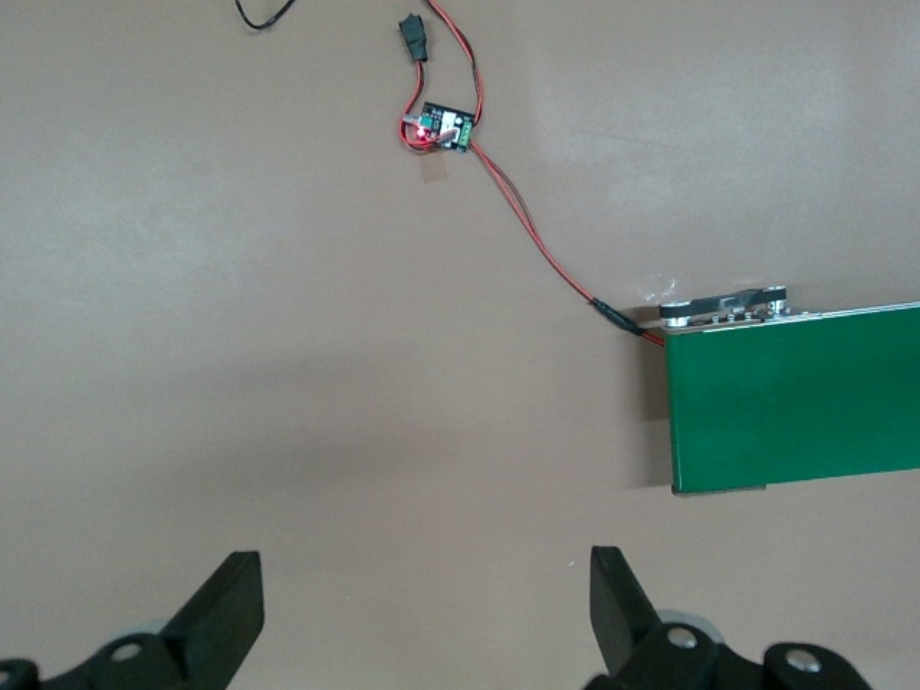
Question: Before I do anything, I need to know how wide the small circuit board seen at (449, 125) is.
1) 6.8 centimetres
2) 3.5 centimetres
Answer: 2) 3.5 centimetres

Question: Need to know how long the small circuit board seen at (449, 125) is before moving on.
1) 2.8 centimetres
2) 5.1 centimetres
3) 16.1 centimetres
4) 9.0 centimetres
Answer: 2) 5.1 centimetres

